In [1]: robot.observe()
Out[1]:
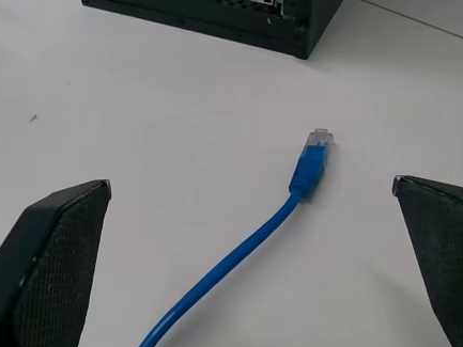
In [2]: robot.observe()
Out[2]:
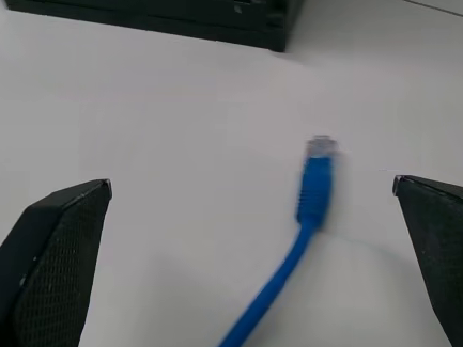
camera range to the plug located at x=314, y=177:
15.7cm
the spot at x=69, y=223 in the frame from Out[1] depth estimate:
7.5cm
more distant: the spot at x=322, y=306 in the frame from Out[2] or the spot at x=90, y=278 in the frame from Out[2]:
The spot at x=322, y=306 in the frame from Out[2]
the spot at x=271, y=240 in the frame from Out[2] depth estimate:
15.2cm
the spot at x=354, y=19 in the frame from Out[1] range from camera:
27.3cm
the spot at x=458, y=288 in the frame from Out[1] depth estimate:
8.0cm
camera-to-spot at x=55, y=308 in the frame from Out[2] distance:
6.8cm
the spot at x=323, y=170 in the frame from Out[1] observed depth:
19.7cm
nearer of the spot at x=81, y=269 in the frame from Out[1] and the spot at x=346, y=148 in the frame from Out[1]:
The spot at x=81, y=269 in the frame from Out[1]
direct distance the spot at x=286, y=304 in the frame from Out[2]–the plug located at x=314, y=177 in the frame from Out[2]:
4.7cm
